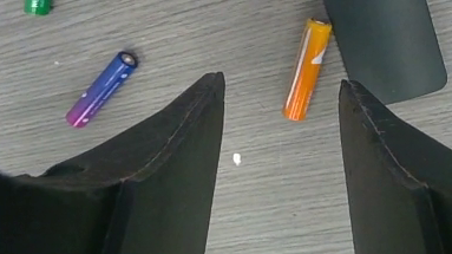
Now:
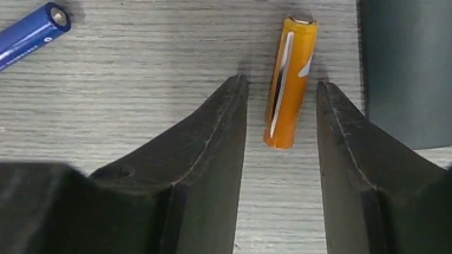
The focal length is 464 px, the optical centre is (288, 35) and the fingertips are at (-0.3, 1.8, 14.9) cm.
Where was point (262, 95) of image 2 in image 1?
[276, 85]
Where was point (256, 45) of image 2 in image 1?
[263, 47]
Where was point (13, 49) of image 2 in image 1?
[106, 88]
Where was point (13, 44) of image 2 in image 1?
[105, 85]
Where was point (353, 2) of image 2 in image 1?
out of view
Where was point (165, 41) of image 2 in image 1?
[200, 61]
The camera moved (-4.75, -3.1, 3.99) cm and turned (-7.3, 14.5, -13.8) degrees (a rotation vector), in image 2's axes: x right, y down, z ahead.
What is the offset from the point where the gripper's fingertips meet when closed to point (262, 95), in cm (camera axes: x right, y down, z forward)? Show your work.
In image 1: (276, 85)
Lens distortion: small
Corrected for the turn = (276, 85) rotated by (7.3, -14.5, 13.8) degrees = (152, 8)
Shift in x = 152 − 262 = -110 px
Pixels from centre = 152 − 288 = -136 px
Depth = (focal length × move right − pixels from centre × move ahead) ÷ shift = (464 × (-4.75) − (-136) × 3.99) ÷ (-110) = (-2204 − (-542.64)) ÷ (-110) = -1661.36 ÷ (-110) = 15.1 cm
Right of the camera = (x − centre x) × depth ÷ focal length = (262 − 288) × 15.1 ÷ 464 = -0.8 cm
Down from the camera = (y − centre y) × depth ÷ focal length = (95 − 35) × 15.1 ÷ 464 = 2.0 cm
From the fingertips = (right, down, depth) − fingertips = (-0.8, 2.0, 15.1) − (-0.3, 1.8, 14.9) = (-0.5, 0.2, 0.2) cm
Is that point where the fingertips would close? yes
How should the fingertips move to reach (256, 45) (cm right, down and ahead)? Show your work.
In image 1: (263, 47)
Lens distortion: small
Corrected for the turn = (263, 47) rotated by (7.3, -14.5, 13.8) degrees = (147, -34)
Shift in x = 147 − 256 = -109 px
Pixels from centre = 147 − 288 = -141 px
Depth = (focal length × move right − pixels from centre × move ahead) ÷ shift = (464 × (-4.75) − (-141) × 3.99) ÷ (-109) = (-2204 − (-562.59)) ÷ (-109) = -1641.41 ÷ (-109) = 15.1 cm
Right of the camera = (x − centre x) × depth ÷ focal length = (256 − 288) × 15.1 ÷ 464 = -1.0 cm
Down from the camera = (y − centre y) × depth ÷ focal length = (45 − 35) × 15.1 ÷ 464 = 0.3 cm
From the fingertips = (right, down, depth) − fingertips = (-1.0, 0.3, 15.1) − (-0.3, 1.8, 14.9) = (-0.7, -1.5, 0.2) cm
Is that point where the fingertips would close? maybe
